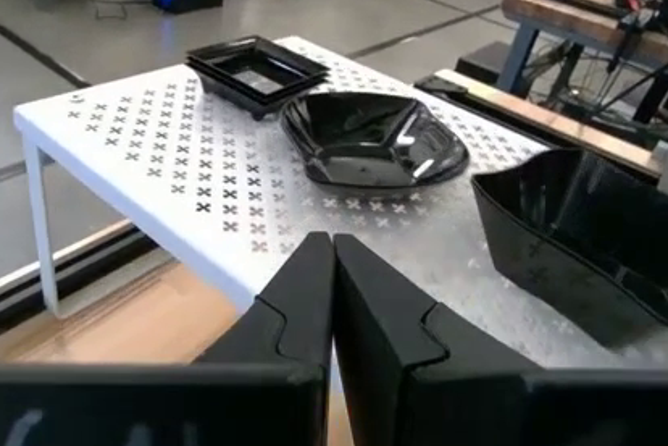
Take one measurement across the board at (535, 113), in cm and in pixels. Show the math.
Real size ≈ 33.1 cm
Edges: (438, 72), (660, 168)
Size in the image = √((660 − 438)² + (168 − 72)²) = 242 px
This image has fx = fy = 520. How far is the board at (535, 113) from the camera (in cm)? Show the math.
Distance from the camera = focal length × real size ÷ size in the image = 520 × 33.1 ÷ 242 = 71.1 cm
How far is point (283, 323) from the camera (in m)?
0.067
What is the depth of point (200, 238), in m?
0.217
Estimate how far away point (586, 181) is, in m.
0.244
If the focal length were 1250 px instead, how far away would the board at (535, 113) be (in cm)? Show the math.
Distance from the camera = focal length × real size ÷ size in the image = 1250 × 33.1 ÷ 242 = 171.0 cm
